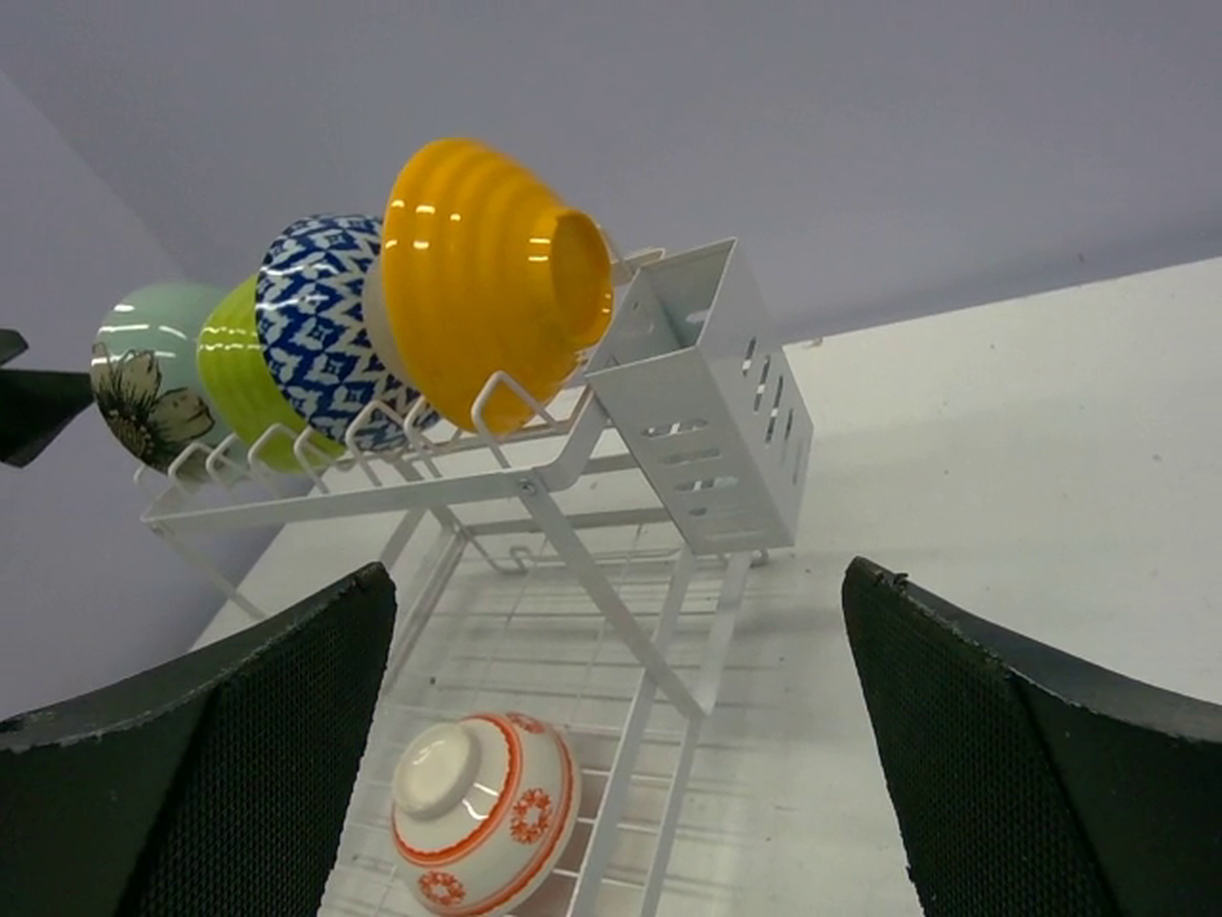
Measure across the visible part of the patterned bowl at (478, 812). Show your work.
Actual size ≈ 9.7 cm
Opposite edges: (390, 814), (577, 814)
Size in pixels = 577 − 390 = 187 px
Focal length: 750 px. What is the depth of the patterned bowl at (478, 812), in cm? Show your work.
Depth = focal length × actual size / size in pixels = 750 × 9.7 / 187 = 38.9 cm
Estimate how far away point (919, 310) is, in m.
0.68
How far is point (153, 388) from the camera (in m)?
0.39
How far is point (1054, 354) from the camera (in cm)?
53.6
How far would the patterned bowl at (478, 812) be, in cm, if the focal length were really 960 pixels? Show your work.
Depth = focal length × actual size / size in pixels = 960 × 9.7 / 187 = 49.8 cm
